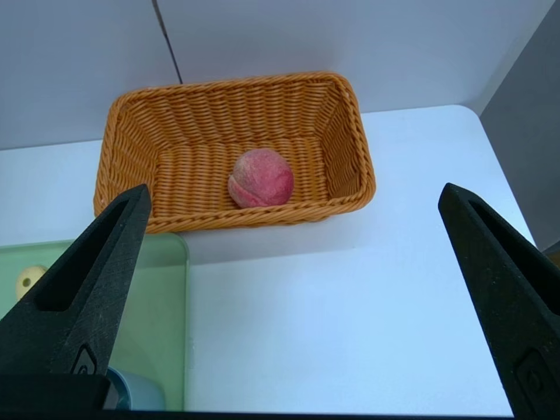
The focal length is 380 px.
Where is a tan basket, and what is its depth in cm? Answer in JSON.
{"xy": [184, 127], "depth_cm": 50.3}
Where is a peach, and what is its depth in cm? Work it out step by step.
Position in the image: (261, 177)
Endpoints: (228, 180), (293, 175)
Size in pixels = √((293 − 228)² + (180 − 175)²) = 65 px
True size ≈ 7.3 cm
Distance from the camera = focal length × true size / size in pixels = 380 × 7.3 / 65 = 42.7 cm
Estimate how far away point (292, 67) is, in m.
0.47
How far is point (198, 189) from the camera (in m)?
0.49
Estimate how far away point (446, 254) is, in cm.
44.0
